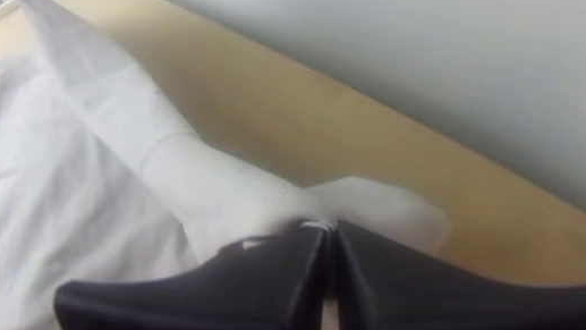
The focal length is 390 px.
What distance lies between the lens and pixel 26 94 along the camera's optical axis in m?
0.40

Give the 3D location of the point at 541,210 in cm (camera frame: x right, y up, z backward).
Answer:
(23.0, -4.8, -31.1)

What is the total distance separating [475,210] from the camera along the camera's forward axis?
1.029ft

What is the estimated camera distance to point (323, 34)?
525mm

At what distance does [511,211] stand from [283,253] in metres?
0.31

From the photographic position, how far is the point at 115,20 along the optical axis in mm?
498

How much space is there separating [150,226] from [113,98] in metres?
0.11

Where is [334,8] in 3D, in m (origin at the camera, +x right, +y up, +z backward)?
(0.053, 0.206, -0.484)

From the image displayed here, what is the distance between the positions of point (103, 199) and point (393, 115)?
0.29 meters

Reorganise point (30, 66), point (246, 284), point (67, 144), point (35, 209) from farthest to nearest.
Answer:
1. point (30, 66)
2. point (67, 144)
3. point (35, 209)
4. point (246, 284)

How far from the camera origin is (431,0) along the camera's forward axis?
38.8 centimetres

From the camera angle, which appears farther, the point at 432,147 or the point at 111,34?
the point at 111,34

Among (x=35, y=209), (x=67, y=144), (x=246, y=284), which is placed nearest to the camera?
(x=246, y=284)

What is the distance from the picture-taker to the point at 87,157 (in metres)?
0.34

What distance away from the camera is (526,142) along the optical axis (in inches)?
16.23

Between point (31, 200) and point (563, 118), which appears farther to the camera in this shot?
point (563, 118)

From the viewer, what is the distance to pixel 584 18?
0.28m

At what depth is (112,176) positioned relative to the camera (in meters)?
0.33

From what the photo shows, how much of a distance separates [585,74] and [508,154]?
0.15 meters

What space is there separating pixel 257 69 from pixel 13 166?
0.964 feet

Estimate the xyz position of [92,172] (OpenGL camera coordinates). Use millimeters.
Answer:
(-188, -11, -330)

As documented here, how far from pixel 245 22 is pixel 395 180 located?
1.375 feet

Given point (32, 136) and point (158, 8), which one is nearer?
point (32, 136)
